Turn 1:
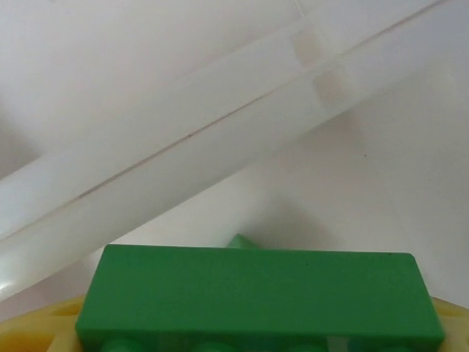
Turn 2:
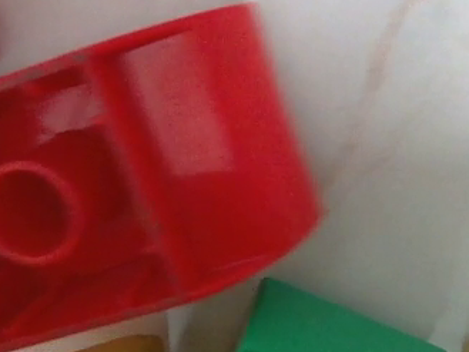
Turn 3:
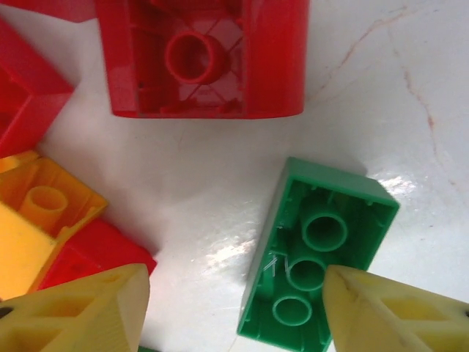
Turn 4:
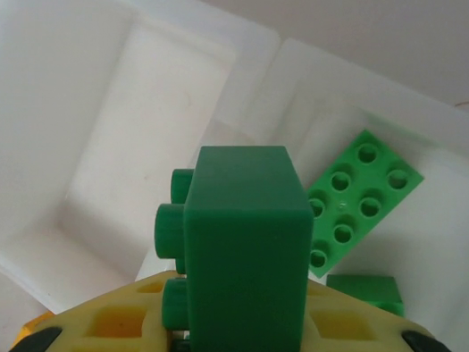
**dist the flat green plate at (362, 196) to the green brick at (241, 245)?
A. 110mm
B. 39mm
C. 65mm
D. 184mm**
A. 110mm

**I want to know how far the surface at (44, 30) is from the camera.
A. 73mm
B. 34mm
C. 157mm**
C. 157mm

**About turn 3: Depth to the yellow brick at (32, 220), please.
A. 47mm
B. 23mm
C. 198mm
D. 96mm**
D. 96mm

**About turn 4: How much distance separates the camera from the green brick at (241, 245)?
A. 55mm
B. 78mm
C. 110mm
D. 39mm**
A. 55mm

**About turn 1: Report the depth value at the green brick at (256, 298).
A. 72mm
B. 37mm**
A. 72mm

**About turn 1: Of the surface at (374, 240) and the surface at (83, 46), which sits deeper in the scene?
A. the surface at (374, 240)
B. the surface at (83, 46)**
A. the surface at (374, 240)

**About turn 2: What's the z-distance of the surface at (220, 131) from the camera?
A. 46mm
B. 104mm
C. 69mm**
C. 69mm

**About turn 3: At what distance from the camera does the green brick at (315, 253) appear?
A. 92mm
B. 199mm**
A. 92mm

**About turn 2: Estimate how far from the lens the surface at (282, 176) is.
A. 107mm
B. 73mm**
B. 73mm

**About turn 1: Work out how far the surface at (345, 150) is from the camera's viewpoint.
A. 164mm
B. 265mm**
A. 164mm

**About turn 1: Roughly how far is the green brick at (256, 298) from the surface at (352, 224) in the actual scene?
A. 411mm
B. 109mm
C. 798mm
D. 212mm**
B. 109mm

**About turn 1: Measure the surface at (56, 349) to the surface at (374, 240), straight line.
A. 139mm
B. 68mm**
A. 139mm

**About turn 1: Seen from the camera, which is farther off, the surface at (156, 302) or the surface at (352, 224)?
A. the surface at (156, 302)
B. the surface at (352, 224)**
B. the surface at (352, 224)

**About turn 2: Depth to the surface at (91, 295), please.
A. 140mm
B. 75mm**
B. 75mm

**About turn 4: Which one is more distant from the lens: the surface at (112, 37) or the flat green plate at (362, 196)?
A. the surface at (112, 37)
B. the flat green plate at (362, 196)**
A. the surface at (112, 37)

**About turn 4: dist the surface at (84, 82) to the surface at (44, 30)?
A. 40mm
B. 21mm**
A. 40mm

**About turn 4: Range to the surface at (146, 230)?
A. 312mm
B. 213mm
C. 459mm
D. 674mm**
B. 213mm

